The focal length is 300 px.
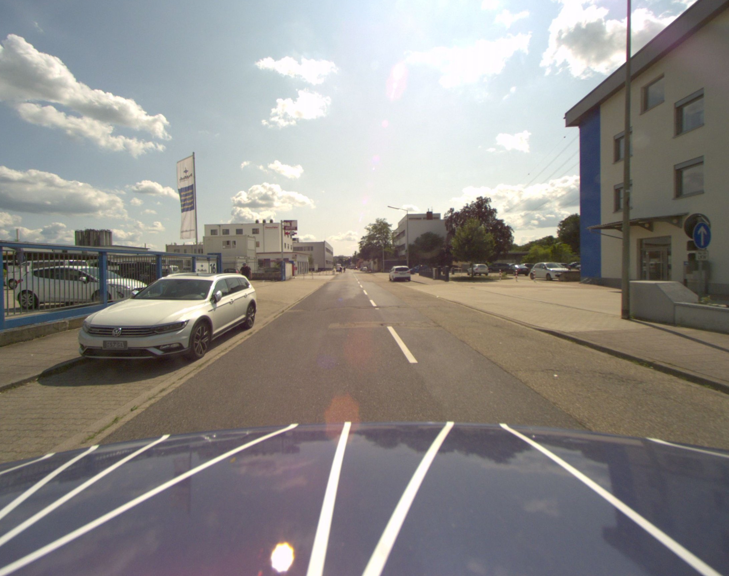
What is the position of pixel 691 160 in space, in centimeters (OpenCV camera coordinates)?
(1519, -599, 1473)

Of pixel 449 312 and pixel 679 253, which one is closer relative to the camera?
pixel 449 312

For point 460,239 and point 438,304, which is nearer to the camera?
point 438,304

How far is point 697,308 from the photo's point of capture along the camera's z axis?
6650 millimetres

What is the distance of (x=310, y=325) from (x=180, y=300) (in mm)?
3505

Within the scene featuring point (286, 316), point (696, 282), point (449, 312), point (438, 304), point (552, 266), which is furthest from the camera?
point (552, 266)

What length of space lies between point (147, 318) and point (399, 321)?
592cm

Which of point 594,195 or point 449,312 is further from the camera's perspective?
point 594,195

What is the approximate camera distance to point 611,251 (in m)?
19.9

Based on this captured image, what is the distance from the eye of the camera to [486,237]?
91.2 ft

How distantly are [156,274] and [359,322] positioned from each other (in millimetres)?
7565

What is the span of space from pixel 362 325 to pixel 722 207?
54.4 feet

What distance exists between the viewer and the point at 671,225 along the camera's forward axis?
15.8 meters

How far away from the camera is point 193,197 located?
1411cm

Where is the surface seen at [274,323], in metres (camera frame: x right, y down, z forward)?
(-2.88, 1.10, 9.49)

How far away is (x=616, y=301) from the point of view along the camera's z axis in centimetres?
1169

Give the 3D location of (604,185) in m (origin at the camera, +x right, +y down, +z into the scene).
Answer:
(15.33, -6.62, 20.08)

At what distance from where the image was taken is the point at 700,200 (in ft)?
47.1

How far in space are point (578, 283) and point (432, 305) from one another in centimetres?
1425

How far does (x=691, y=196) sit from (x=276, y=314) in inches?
769

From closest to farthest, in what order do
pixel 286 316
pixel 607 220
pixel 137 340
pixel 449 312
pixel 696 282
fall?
pixel 137 340, pixel 449 312, pixel 286 316, pixel 696 282, pixel 607 220

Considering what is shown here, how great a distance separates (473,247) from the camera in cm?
2777

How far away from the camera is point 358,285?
2341 cm
